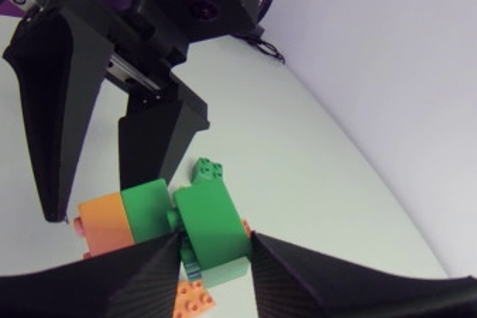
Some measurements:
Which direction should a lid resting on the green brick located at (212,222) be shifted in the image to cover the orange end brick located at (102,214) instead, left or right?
Left
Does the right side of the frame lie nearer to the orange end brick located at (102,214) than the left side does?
No
